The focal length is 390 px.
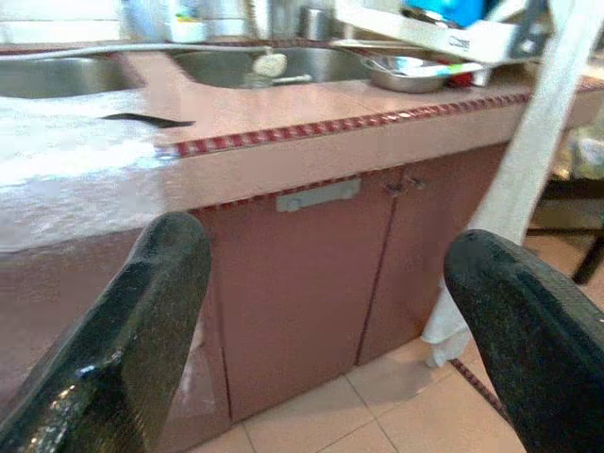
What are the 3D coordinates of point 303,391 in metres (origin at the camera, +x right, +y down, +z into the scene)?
(-0.001, 0.409, 0.936)

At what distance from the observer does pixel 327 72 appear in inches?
36.45

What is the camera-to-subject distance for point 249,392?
0.816 m

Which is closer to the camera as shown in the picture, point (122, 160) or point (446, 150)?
point (122, 160)

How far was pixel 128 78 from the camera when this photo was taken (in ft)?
1.974

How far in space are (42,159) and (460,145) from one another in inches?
21.10

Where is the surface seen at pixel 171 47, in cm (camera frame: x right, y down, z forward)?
(-25.7, -34.6, 73.5)

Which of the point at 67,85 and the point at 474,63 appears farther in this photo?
the point at 67,85

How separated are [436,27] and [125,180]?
1.912ft

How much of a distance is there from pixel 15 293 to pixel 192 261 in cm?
38.2

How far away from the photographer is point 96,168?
0.342 metres

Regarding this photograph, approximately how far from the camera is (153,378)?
6.7cm

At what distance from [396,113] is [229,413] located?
71.6 cm

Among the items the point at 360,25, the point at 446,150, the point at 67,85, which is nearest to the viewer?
the point at 446,150

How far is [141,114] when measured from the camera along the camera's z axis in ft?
1.360

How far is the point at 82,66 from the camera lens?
70.2 centimetres

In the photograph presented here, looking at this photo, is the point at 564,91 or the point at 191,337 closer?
the point at 191,337

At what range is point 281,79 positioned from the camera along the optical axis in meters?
0.902

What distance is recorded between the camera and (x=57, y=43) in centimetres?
73.9

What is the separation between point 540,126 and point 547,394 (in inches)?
27.54

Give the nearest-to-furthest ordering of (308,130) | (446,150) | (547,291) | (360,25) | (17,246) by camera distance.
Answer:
(547,291) < (17,246) < (308,130) < (446,150) < (360,25)

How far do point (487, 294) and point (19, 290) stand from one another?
427 mm

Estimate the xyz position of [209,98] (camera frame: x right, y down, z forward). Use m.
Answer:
(-0.127, -0.170, 0.508)
